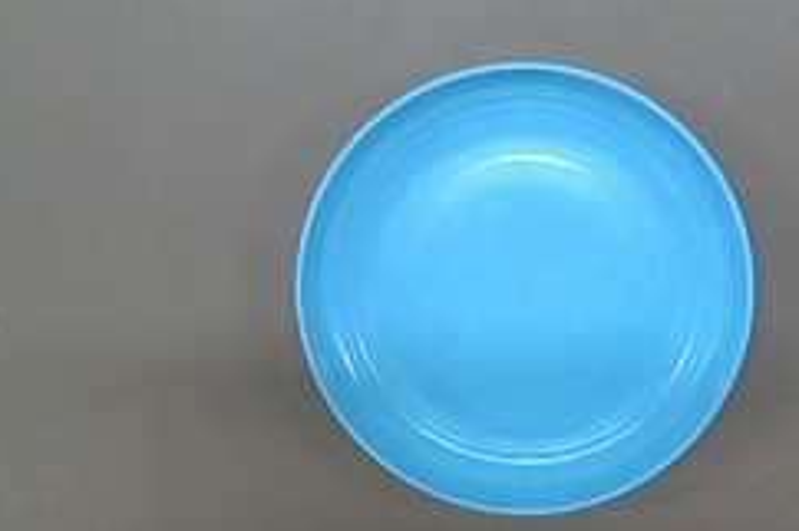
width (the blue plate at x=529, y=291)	20cm
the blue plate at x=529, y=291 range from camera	57cm
